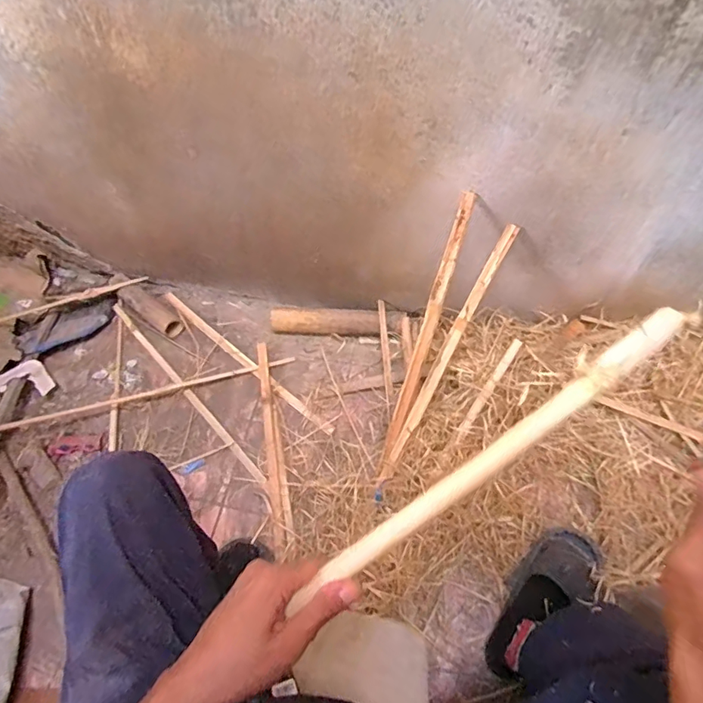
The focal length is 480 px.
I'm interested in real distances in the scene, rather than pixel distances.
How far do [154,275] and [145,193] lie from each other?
328 mm

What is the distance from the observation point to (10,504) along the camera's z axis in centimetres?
102.9

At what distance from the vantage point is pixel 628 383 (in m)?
1.03

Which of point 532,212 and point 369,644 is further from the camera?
point 532,212

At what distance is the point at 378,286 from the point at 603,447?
61.6 centimetres

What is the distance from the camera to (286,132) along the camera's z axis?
85.8 cm

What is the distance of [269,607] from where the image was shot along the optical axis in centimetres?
35.9

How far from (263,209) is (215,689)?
2.910 ft

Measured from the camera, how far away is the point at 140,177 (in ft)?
3.30

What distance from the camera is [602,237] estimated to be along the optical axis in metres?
0.93

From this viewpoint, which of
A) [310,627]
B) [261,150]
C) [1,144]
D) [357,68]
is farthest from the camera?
[1,144]

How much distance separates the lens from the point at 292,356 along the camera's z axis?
1.22 meters

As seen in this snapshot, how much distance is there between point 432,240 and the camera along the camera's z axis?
1000mm

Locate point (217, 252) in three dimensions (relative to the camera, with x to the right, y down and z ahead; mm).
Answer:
(-339, -251, 1212)

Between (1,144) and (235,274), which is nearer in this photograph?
(1,144)

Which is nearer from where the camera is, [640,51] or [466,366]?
[640,51]

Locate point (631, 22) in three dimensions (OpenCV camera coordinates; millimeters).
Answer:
(360, -423, 615)

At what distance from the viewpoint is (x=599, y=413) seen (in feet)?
3.37

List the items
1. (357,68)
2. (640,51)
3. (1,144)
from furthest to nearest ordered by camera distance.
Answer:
(1,144), (357,68), (640,51)

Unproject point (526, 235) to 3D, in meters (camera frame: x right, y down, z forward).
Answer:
(0.352, -0.233, 0.963)

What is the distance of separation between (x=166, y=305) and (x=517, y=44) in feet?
3.33

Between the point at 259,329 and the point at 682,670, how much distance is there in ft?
3.52

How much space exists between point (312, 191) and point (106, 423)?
72.7cm
